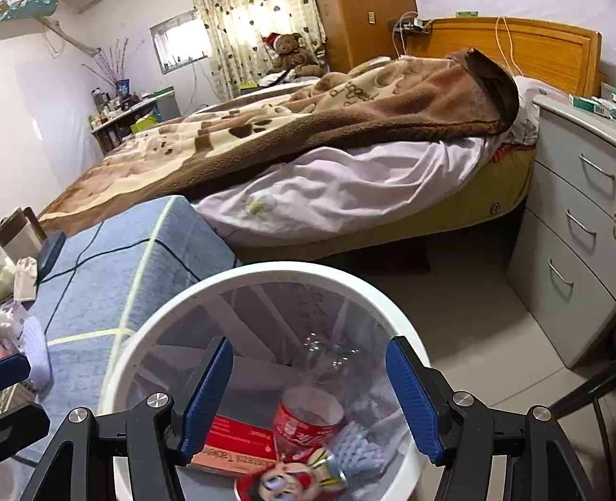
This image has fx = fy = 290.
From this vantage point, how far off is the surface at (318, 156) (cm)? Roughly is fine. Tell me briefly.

The surface at (318, 156) has a depth from the camera of 56 centimeters.

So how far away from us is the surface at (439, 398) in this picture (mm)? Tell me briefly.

In camera coordinates, the surface at (439, 398) has a depth of 73 millimeters.

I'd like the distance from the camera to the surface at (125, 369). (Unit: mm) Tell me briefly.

Relative to the camera, the surface at (125, 369) sits at a depth of 190 millimeters.

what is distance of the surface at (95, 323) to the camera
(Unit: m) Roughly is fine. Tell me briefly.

The depth of the surface at (95, 323) is 0.24 meters.

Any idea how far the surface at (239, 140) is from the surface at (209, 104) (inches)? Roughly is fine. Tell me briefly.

Going straight from the surface at (239, 140) to the surface at (209, 104) covers 78 inches.

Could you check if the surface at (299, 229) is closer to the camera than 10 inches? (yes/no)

no

